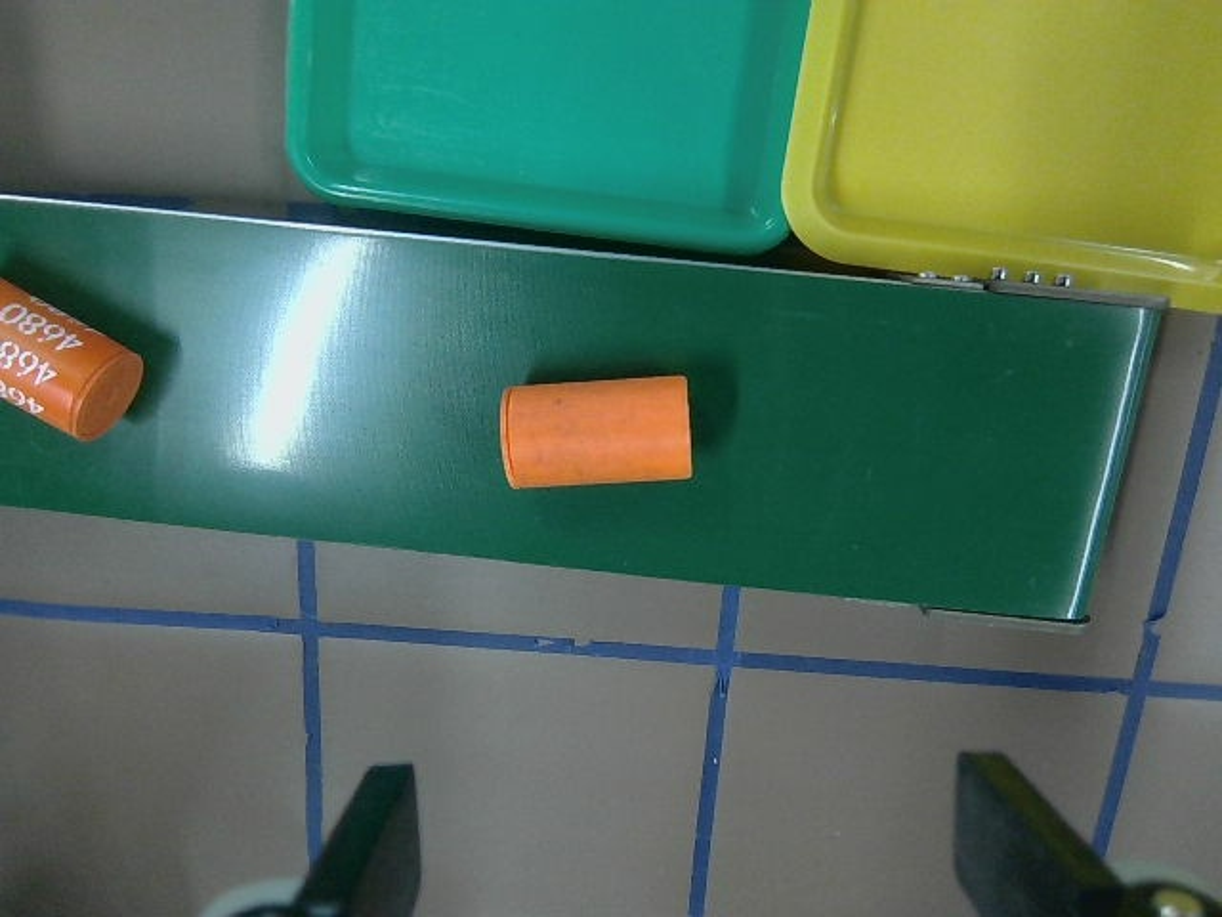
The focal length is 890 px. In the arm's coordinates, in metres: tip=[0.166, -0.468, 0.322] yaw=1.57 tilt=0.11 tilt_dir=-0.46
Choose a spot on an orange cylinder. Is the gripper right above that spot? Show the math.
Orange cylinder: at (617, 430)
Spot straight below the gripper: (668, 483)
Error right in the image: about -0.021 m
Error up in the image: about 0.024 m
Image right, in the arm's axes = (cos(yaw), sin(yaw)) = (cos(1.57), sin(1.57)) = (0.001, 1.000)
Image up, in the arm's axes = (-sin(yaw), cos(yaw)) = (-1.000, 0.001)
Move = error right * image right + error up * image up = -0.021 * (0.001, 1.000) + 0.024 * (-1.000, 0.001) = (-0.024, -0.021) m
New position = tip + move = (0.166, -0.468) + (-0.024, -0.021) = (0.142, -0.489) m
Distance to move = sqrt((-0.024)^2 + (-0.021)^2) = 0.032 m
Lined up (within 0.02 m)? 0.032 >= 0.02, so no
